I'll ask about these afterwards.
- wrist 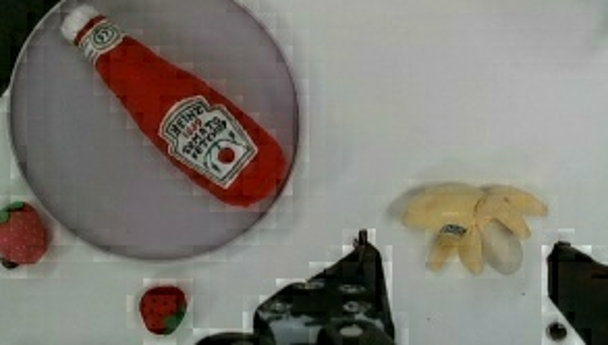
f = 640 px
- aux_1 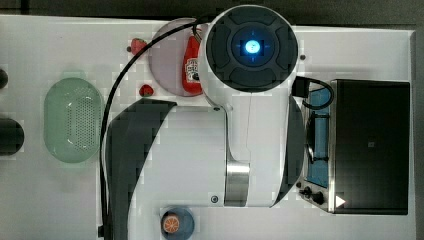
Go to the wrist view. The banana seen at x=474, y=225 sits 55.9 cm from the camera.
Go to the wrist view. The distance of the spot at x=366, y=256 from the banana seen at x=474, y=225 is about 43.4 cm.
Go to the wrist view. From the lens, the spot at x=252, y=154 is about 50.3 cm away.
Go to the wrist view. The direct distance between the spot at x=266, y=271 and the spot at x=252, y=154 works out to 12.7 cm.
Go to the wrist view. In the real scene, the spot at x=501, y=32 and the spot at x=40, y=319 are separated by 48.3 cm, point to point.
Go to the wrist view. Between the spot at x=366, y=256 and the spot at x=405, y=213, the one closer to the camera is the spot at x=366, y=256.
